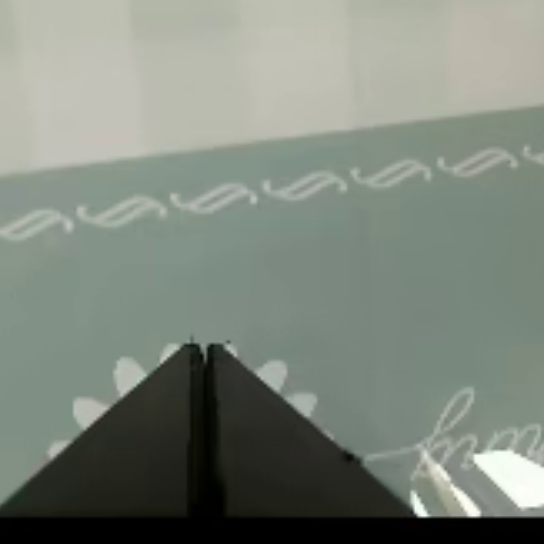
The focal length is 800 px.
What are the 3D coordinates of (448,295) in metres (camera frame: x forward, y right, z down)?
(0.334, 0.072, 0.009)

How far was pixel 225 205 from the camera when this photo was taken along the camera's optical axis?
0.30 meters

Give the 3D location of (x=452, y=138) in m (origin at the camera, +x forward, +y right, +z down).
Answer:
(0.316, 0.070, -0.052)

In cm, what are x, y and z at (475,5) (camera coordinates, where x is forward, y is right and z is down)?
(30.3, 7.6, -10.0)

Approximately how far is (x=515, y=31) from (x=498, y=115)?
3.2 cm

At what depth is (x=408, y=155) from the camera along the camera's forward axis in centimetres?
31.4

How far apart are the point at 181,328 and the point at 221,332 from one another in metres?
0.02

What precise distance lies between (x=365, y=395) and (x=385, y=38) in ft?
0.47

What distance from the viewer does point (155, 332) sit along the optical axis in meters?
0.31

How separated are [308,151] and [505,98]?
81 mm

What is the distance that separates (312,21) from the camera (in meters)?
0.29

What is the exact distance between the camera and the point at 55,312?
29.8 centimetres

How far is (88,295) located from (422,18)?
0.531ft

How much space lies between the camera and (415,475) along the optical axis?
0.35 meters

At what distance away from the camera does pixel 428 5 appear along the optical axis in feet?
0.98

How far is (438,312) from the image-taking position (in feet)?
1.10

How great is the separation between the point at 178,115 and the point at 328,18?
0.07 meters

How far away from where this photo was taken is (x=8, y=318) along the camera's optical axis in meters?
0.29
